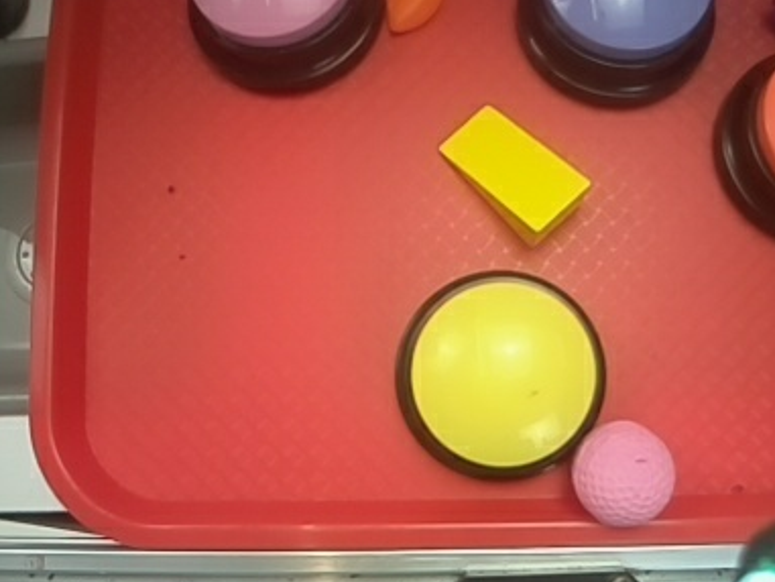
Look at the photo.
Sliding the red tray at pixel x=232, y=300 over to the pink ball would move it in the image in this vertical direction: down.
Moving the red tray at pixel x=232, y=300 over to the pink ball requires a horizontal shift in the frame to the right.
